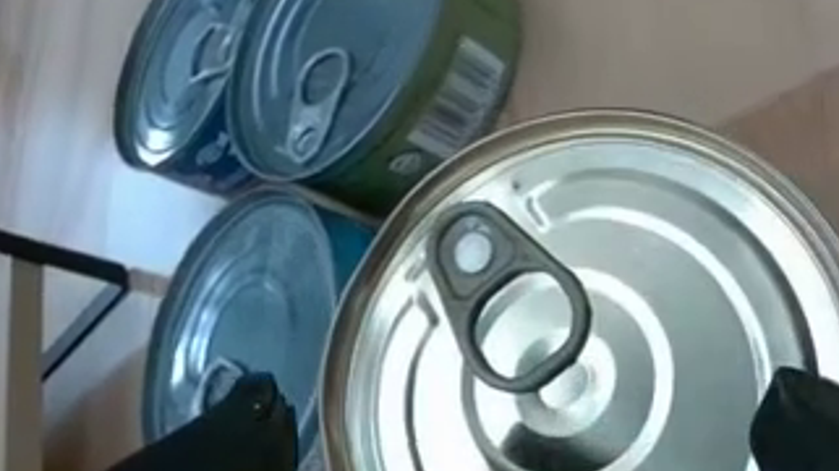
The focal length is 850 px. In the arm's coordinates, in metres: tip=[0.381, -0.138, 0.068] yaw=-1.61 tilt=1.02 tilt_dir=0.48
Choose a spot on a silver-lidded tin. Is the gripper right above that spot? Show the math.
Silver-lidded tin: at (602, 409)
Where the gripper would land: (604, 450)
Error right in the image ≈ 0.001 m
Error up in the image ≈ 0.005 m
Image right, in the arm's axes = (cos(yaw), sin(yaw)) = (cos(-1.61), sin(-1.61)) = (-0.039, -0.999)
Image up, in the arm's axes = (-sin(yaw), cos(yaw)) = (0.999, -0.039)
Move = error right × image right + error up × image up = 0.001 × (-0.039, -0.999) + 0.005 × (0.999, -0.039) = (0.005, -0.001) m
New position = tip + move = (0.381, -0.138) + (0.005, -0.001) = (0.386, -0.139) m
Length of the move = √(0.005² + (-0.001)²) = 0.005 m
Lined up (within 0.02 m)? 0.005 < 0.02, so yes
